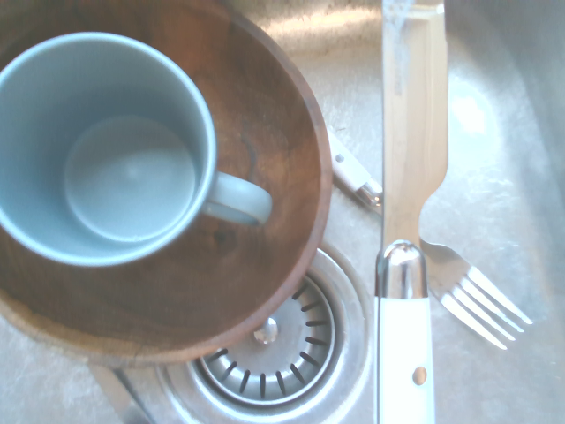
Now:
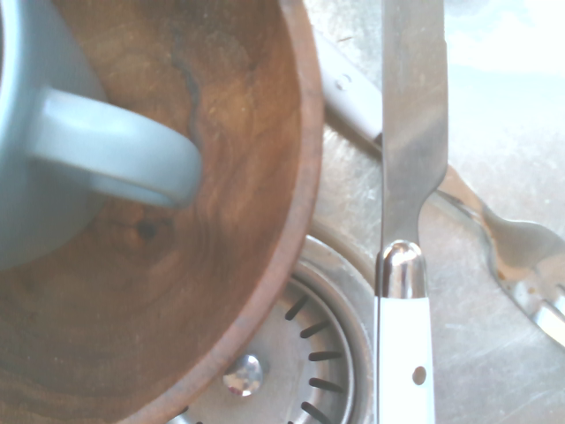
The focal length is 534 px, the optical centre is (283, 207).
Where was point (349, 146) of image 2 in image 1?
[340, 193]
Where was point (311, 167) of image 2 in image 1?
[324, 209]
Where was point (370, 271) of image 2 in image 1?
[349, 269]
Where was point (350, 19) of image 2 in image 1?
[344, 118]
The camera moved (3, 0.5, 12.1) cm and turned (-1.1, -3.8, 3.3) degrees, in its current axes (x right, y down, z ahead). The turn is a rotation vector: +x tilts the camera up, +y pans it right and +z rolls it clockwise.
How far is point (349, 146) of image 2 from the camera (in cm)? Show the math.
Match in image 1: (340, 193)
Lens distortion: small
Corrected for the turn = (340, 193) rotated by (1.1, 3.8, -3.3) degrees = (375, 178)
Disparity in y = 178 - 146 = 32 px
Pixels from centre = 178 - 207 = -29 px
Depth = (focal length · move down - pixels from centre · move ahead) / disparity = (534 · 0.5 - (-29) · 12.1) / 32 = (267 - (-350.9)) / 32 = 617.9 / 32 = 19.3 cm
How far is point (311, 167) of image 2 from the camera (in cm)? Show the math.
Match in image 1: (324, 209)
Lens distortion: small
Corrected for the turn = (324, 209) rotated by (1.1, 3.8, -3.3) degrees = (360, 195)
Disparity in x = 360 - 311 = 49 px
Pixels from centre = 360 - 283 = 77 px
Depth = (focal length · move right - pixels from centre · move ahead) / disparity = (534 · 3 - 77 · 12.1) / 49 = (1602 - 931.7) / 49 = 670.3 / 49 = 13.7 cm
